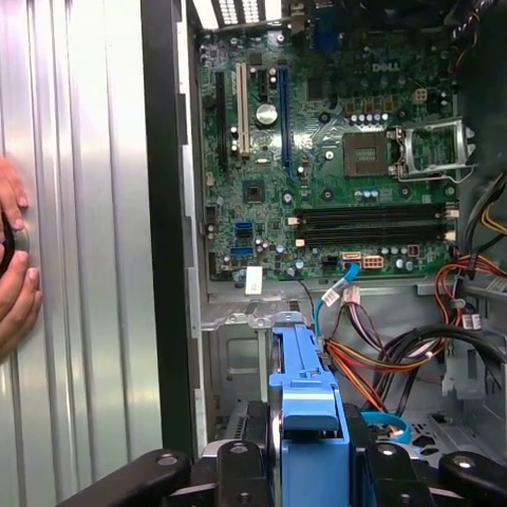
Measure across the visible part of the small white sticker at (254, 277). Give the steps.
Real span ≈ 2.4 cm
Edges: (254, 266), (254, 294)
Apparent span = 294 − 266 = 28 px
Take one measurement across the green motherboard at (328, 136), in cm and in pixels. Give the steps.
Real span ≈ 21.7 cm
Edges: (327, 51), (332, 274)
Apparent span = √((332 − 327)² + (274 − 51)²) = 223 px
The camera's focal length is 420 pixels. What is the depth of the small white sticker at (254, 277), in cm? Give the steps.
Distance = focal length × real span / apparent span = 420 × 2.4 / 28 = 36.0 cm
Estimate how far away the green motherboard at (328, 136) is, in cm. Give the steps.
Distance = focal length × real span / apparent span = 420 × 21.7 / 223 = 40.9 cm
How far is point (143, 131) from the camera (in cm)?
42.5
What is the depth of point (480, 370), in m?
0.362
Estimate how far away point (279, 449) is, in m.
0.125
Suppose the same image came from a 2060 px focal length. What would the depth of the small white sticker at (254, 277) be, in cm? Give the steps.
Distance = focal length × real span / apparent span = 2060 × 2.4 / 28 = 176.6 cm
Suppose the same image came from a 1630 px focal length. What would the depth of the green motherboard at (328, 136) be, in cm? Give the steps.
Distance = focal length × real span / apparent span = 1630 × 21.7 / 223 = 158.6 cm
